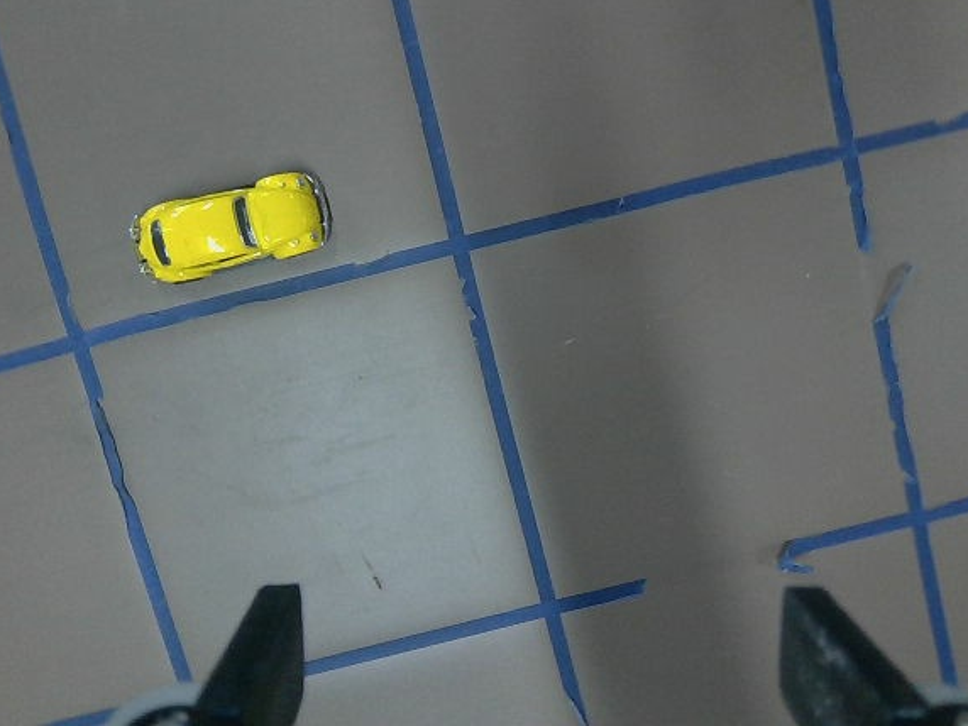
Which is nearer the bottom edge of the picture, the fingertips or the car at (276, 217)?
The fingertips
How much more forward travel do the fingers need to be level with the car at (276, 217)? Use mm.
294 mm
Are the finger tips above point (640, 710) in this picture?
Yes
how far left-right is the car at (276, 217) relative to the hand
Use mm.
127 mm left
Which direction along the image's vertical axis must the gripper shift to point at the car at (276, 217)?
Up
